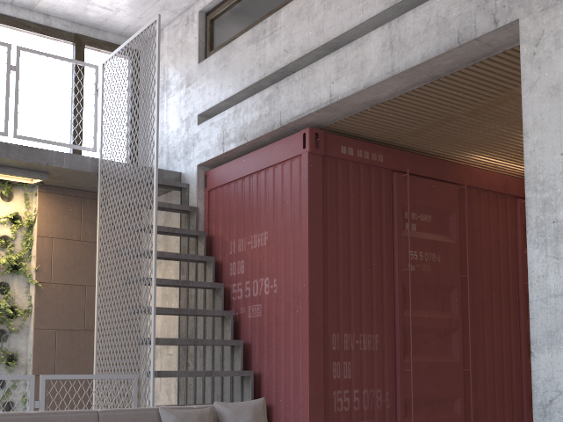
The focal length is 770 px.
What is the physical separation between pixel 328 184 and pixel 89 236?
10.6 ft

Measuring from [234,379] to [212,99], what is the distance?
2.97 m

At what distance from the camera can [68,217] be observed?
28.9ft

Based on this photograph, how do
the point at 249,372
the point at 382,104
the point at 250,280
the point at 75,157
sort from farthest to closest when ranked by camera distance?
the point at 75,157 > the point at 250,280 > the point at 249,372 > the point at 382,104

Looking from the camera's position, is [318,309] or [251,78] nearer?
[318,309]

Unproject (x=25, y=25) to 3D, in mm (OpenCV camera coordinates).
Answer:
(-2877, -2059, 9161)

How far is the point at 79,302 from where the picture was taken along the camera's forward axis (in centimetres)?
869

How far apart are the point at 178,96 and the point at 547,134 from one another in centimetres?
525

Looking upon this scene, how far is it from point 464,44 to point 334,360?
2.94 m

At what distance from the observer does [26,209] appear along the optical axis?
8.75m

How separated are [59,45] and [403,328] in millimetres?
5231

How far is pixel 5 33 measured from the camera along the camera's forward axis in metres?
9.02

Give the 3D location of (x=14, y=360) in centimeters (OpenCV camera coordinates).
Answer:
(-290, 163, 845)

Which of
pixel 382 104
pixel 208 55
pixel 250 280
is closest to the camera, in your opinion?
pixel 382 104

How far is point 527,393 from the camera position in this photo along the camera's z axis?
320 inches

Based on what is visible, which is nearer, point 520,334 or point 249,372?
point 249,372

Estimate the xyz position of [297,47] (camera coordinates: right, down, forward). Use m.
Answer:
(0.15, -1.45, 7.13)

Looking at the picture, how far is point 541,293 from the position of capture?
456 cm

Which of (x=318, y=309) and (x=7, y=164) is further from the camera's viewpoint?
(x=7, y=164)

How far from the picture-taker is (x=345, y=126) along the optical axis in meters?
7.19

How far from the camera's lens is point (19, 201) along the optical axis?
8721 millimetres

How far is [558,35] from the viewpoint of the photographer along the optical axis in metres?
4.74

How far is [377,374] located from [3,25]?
5674 mm
